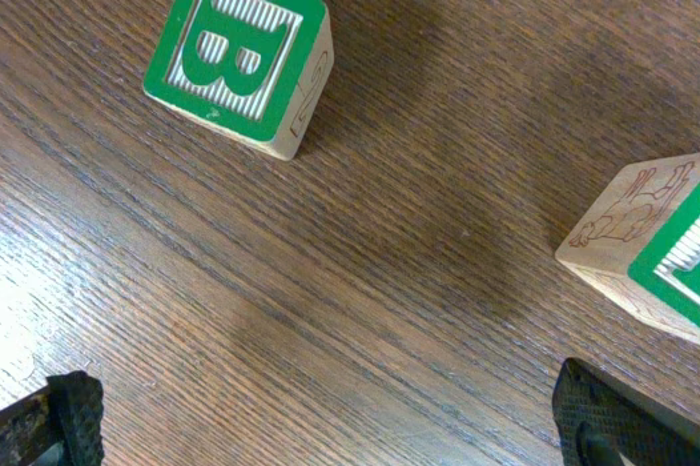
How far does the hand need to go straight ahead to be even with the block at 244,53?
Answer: 0.023m
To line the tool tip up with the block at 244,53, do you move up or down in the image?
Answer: up
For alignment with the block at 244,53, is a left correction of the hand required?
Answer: yep
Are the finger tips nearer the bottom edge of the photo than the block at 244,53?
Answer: yep
